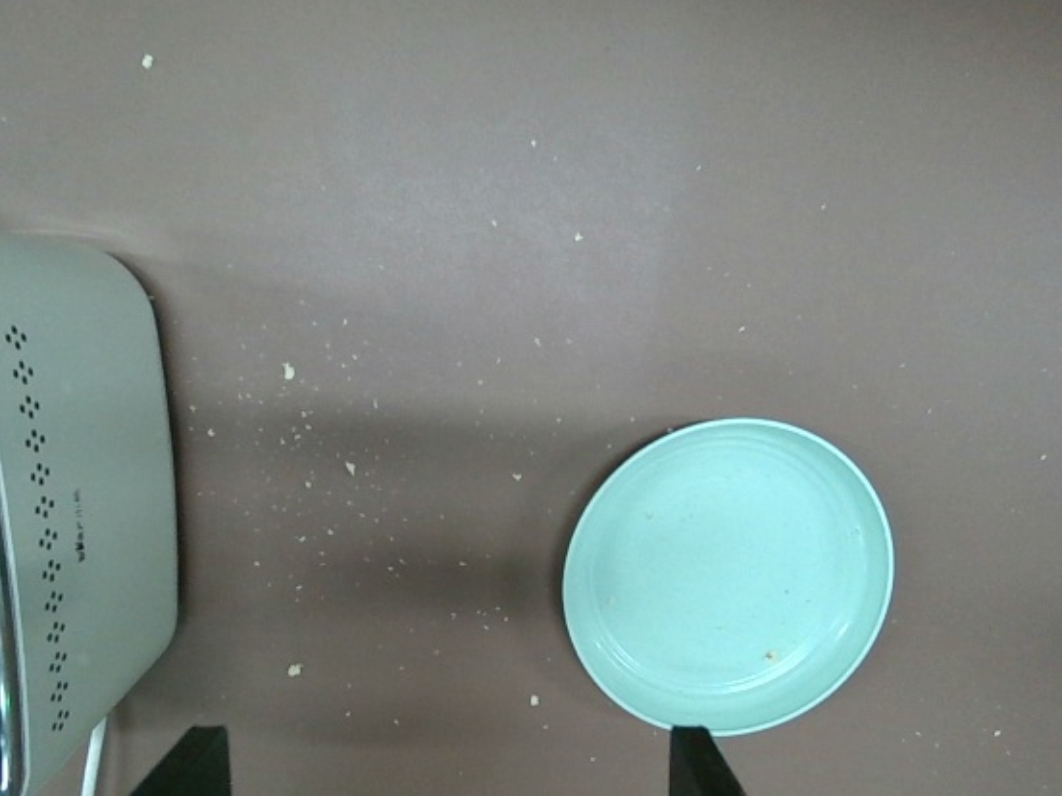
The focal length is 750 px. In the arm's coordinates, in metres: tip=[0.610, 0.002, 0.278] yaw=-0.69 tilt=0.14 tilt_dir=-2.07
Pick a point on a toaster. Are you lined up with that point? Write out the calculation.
Toaster: pixel (27, 491)
Where the gripper would land: (468, 459)
Error right in the picture ≈ -0.163 m
Error up in the picture ≈ 0.028 m, after correcting for the viewing angle (in raw pixels, the point is below the landing spot)
Picture right, in the arm's axes = (cos(yaw), sin(yaw)) = (cos(-0.69), sin(-0.69)) = (0.771, -0.637)
Picture up, in the arm's axes = (-sin(yaw), cos(yaw)) = (0.637, 0.771)
Move = error right * picture right + error up * picture up = -0.163 * (0.771, -0.637) + 0.028 * (0.637, 0.771) = (-0.108, 0.125) m
New position = tip + move = (0.610, 0.002) + (-0.108, 0.125) = (0.502, 0.127) m
Length of the move = sqrt((-0.108)^2 + 0.125^2) = 0.165 m
Lined up (within 0.02 m)? 0.165 >= 0.02, so no
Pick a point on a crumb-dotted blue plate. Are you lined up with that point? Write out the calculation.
Crumb-dotted blue plate: pixel (730, 562)
Where the gripper would land: (468, 459)
Error right in the picture ≈ 0.160 m
Error up in the picture ≈ -0.069 m
Picture right, in the arm's axes = (cos(yaw), sin(yaw)) = (cos(-0.69), sin(-0.69)) = (0.771, -0.637)
Picture up, in the arm's axes = (-sin(yaw), cos(yaw)) = (0.637, 0.771)
Move = error right * picture right + error up * picture up = 0.160 * (0.771, -0.637) + (-0.069) * (0.637, 0.771) = (0.079, -0.155) m
New position = tip + move = (0.610, 0.002) + (0.079, -0.155) = (0.689, -0.153) m
Length of the move = sqrt(0.079^2 + (-0.155)^2) = 0.174 m
Lined up (within 0.02 m)? 0.174 >= 0.02, so no
